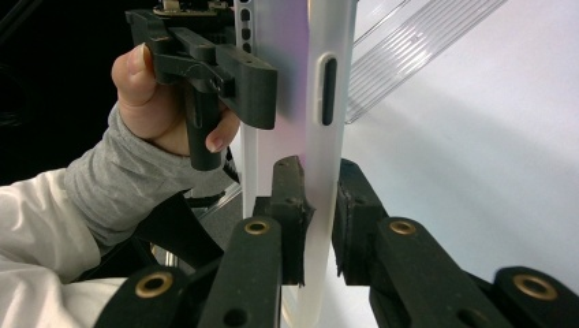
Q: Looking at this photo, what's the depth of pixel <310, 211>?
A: 86 mm
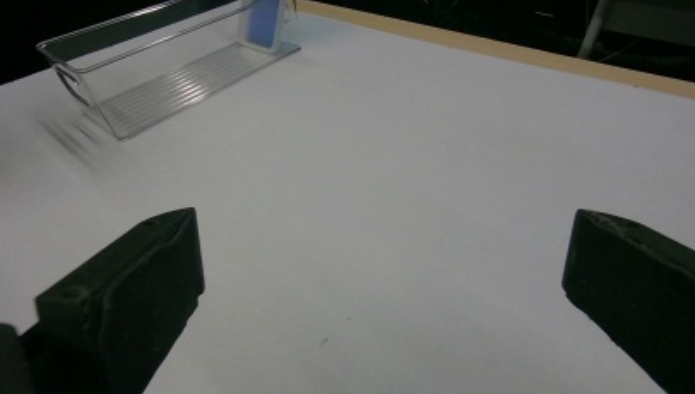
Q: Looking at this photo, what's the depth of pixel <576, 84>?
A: 379 mm
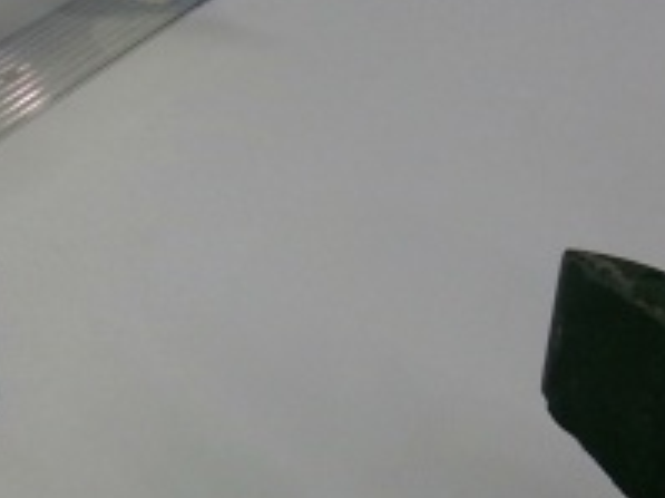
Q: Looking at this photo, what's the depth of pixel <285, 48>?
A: 369 mm
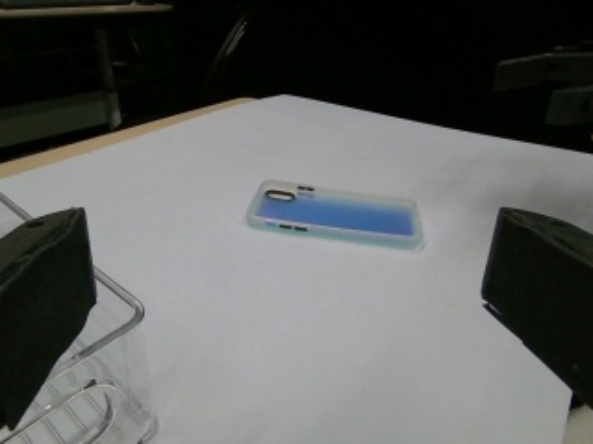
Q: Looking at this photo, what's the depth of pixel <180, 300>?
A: 263 mm
